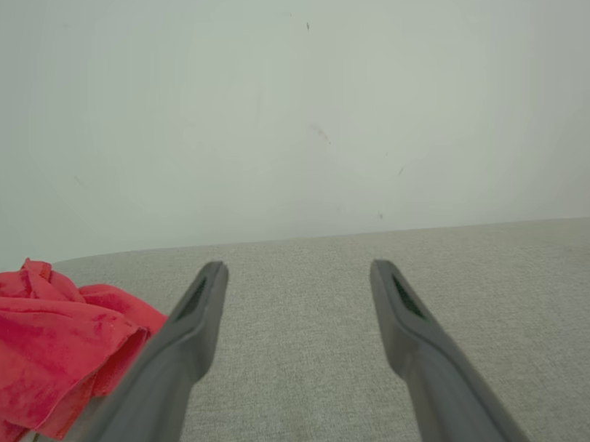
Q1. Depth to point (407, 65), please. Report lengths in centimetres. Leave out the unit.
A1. 61.2

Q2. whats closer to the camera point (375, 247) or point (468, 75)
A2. point (375, 247)

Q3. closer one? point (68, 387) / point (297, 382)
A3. point (68, 387)

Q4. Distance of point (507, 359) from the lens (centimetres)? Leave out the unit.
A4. 24.5

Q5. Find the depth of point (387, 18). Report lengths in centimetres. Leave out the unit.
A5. 57.6

